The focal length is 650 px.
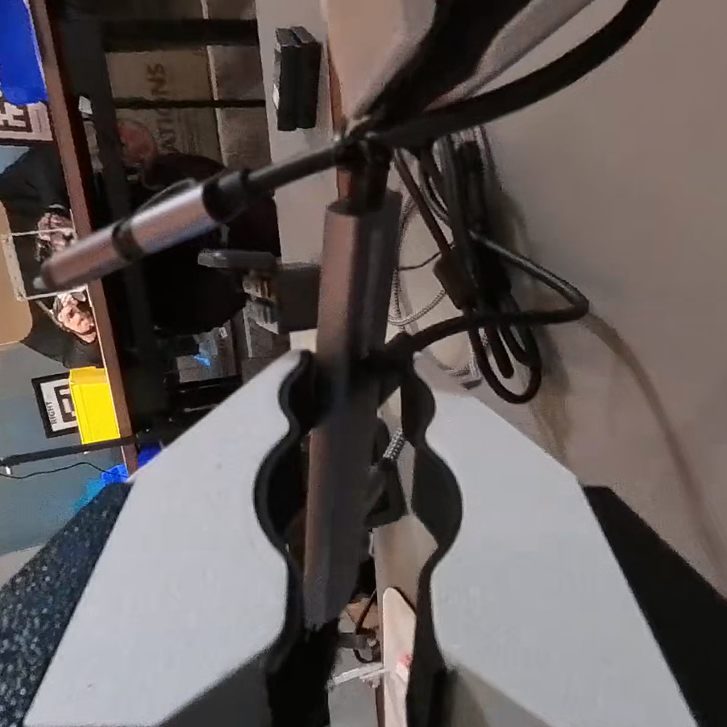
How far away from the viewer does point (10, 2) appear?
164.0 centimetres

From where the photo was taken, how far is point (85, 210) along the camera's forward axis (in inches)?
59.56

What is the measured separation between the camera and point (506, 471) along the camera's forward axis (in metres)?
0.097

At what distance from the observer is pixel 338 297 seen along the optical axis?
0.397ft

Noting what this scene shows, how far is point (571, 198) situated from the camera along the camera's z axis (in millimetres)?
256

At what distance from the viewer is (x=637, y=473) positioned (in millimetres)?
241

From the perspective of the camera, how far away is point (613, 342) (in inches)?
9.66
